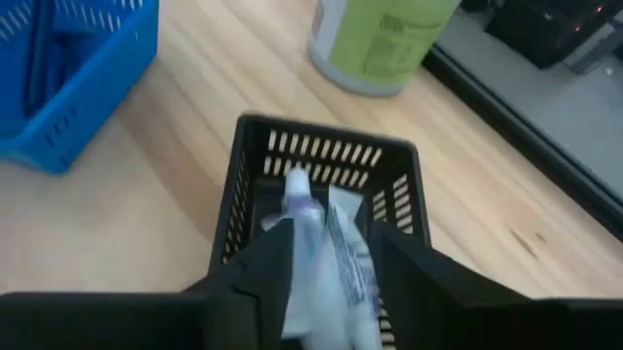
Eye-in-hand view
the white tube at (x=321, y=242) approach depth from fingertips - 0.066 meters
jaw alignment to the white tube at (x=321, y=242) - left by 0.003 meters, down by 0.047 meters
